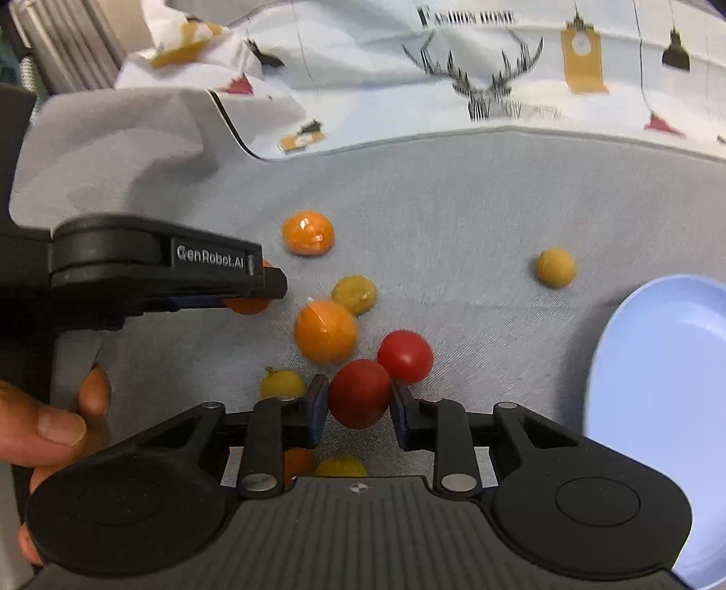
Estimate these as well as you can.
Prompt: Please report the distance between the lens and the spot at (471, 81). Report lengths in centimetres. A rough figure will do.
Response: Approximately 37 centimetres.

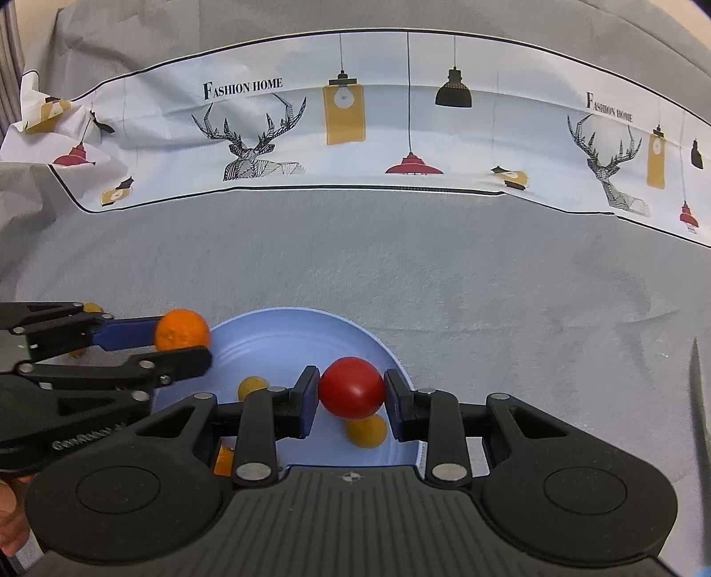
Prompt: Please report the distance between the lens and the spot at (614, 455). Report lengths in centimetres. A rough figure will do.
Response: Approximately 5 centimetres.

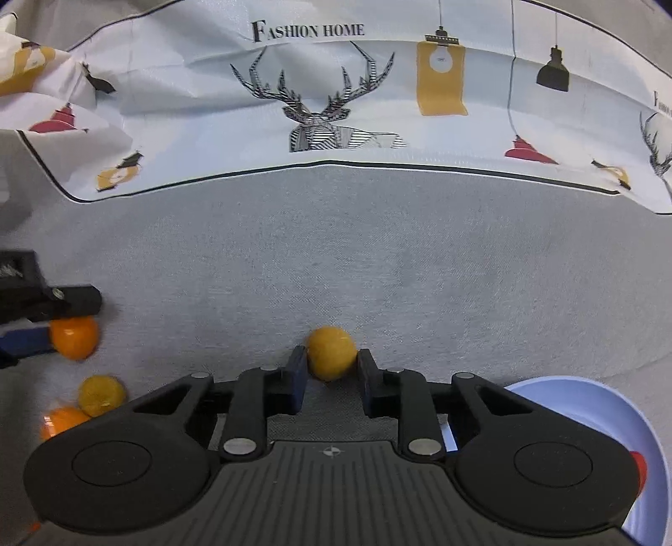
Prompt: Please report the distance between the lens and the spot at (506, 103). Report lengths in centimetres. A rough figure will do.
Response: Approximately 32 centimetres.

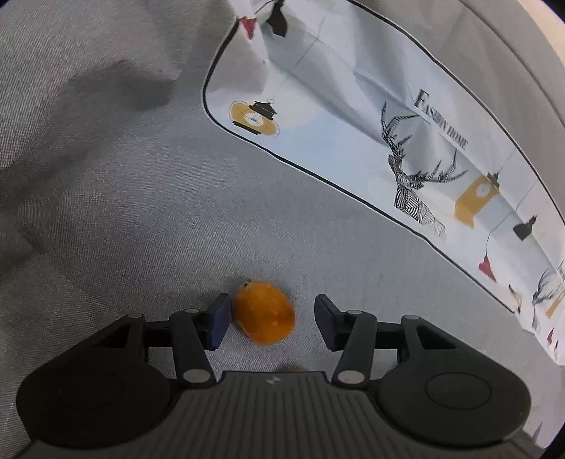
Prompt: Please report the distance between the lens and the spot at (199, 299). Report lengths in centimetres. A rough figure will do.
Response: Approximately 17 centimetres.

